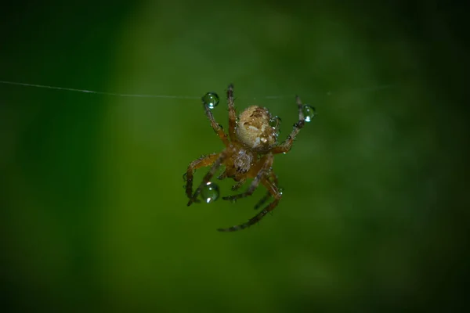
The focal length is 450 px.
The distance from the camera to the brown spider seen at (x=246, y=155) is 46 millimetres.
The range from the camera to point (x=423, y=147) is 44 millimetres.
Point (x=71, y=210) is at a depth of 34 millimetres.
